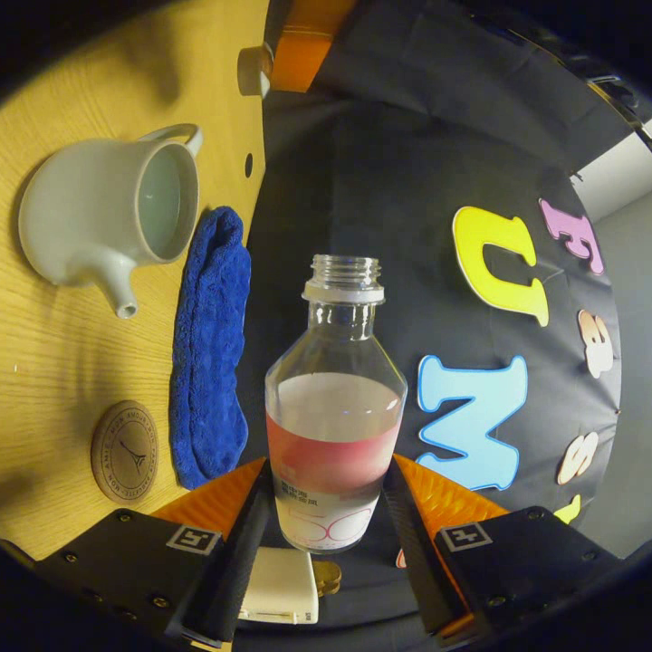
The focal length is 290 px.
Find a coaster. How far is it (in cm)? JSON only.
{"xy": [121, 437], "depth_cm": 14.1}
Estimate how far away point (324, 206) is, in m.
0.585
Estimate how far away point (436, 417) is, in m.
0.521
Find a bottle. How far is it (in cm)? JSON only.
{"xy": [335, 383], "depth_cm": 9.8}
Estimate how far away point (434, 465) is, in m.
0.496
